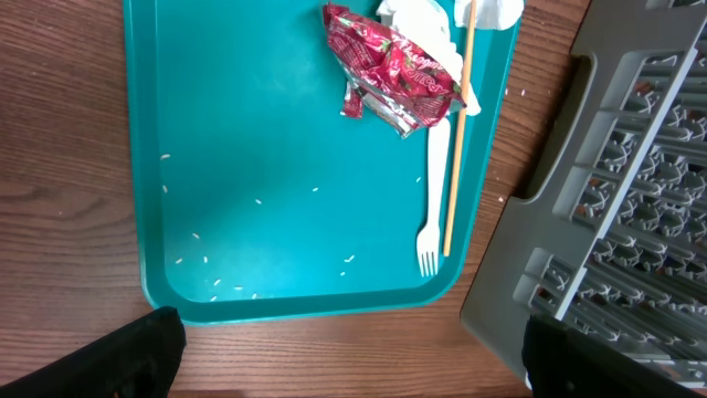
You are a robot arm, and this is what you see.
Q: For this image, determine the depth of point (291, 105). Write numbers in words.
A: Two hundred eighty-six millimetres
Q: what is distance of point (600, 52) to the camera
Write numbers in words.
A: Three hundred twenty-nine millimetres
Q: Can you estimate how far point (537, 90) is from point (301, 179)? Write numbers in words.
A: Two hundred fifty-four millimetres
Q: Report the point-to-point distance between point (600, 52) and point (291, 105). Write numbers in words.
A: Two hundred eighty-nine millimetres
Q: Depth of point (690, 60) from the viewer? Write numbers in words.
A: Two hundred seventy-one millimetres
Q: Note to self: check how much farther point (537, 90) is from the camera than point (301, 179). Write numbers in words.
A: Fifty-two millimetres
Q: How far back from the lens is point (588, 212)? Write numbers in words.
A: Three hundred nineteen millimetres
